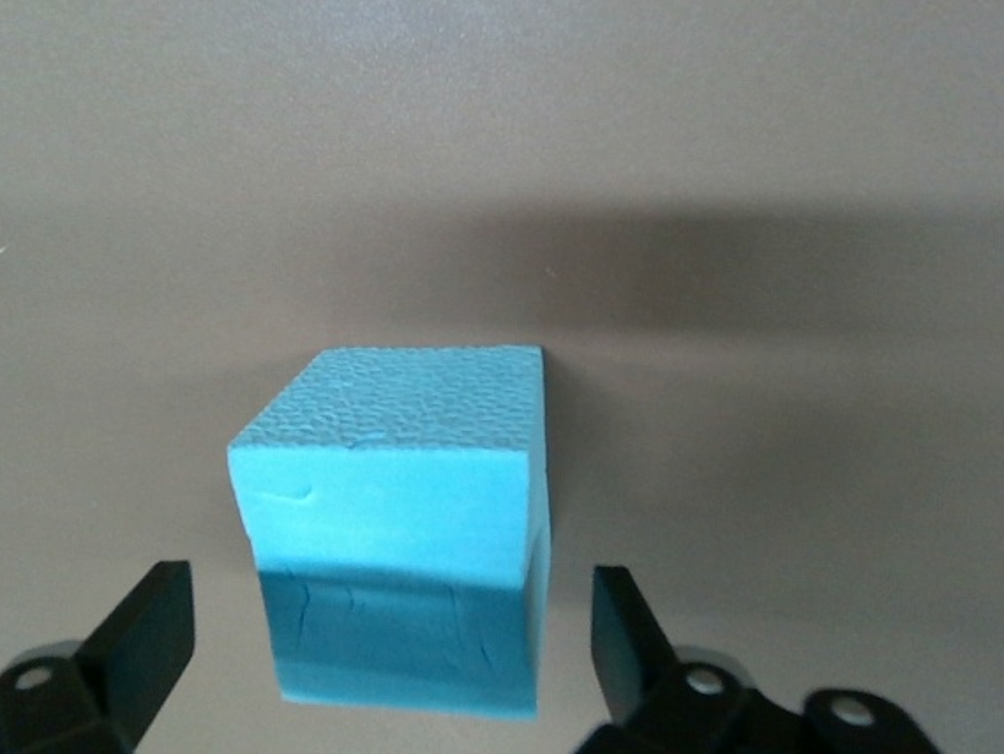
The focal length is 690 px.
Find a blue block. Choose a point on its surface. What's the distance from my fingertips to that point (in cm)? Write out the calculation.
Where the fingertips would meet: at (398, 581), depth ≈ 16.4 cm
Blue block: at (390, 475), depth ≈ 13.6 cm
Forward = object depth - fingertip depth = 13.6 - 16.4 = -2.8 cm
Right of the fingertips ≈ 0.0 cm
Down from the fingertips ≈ -3.1 cm
Distance = sqrt(forward^2 + right^2 + down^2) = sqrt((-2.8)^2 + 0.0^2 + (-3.1)^2) = 4.2 cm
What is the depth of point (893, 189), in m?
0.158
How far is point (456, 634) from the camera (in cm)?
14.5
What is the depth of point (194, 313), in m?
0.198
